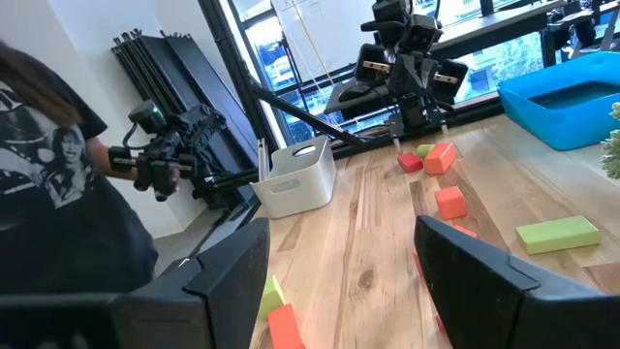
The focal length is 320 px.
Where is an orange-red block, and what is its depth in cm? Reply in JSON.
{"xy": [440, 158], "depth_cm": 51.6}
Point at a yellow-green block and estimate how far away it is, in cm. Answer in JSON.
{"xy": [567, 233], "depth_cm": 29.9}
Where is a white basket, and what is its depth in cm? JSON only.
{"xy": [295, 189], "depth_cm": 55.7}
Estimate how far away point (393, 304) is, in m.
0.313
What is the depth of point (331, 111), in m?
1.127
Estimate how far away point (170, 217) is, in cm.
283.7
